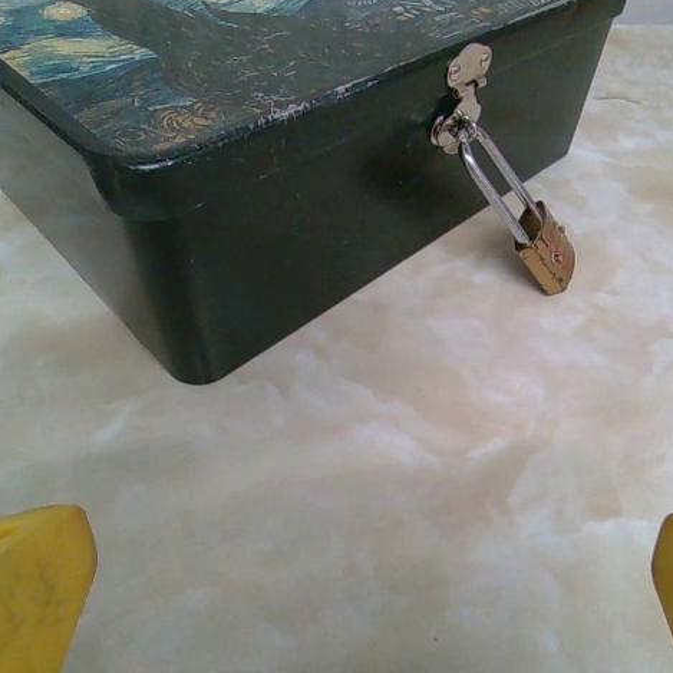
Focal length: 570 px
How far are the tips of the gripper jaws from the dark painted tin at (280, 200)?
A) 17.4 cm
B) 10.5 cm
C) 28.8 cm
B

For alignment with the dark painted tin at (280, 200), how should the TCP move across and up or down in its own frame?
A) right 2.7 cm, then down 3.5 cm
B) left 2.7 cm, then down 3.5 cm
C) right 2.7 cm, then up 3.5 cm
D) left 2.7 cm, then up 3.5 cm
D

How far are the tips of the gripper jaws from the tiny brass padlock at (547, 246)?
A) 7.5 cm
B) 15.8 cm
B

